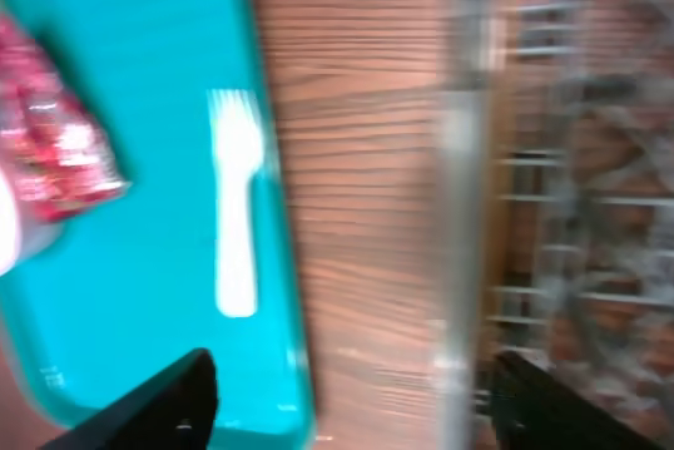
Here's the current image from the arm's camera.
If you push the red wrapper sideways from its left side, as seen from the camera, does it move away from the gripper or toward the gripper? toward the gripper
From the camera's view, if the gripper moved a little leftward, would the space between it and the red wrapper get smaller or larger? smaller
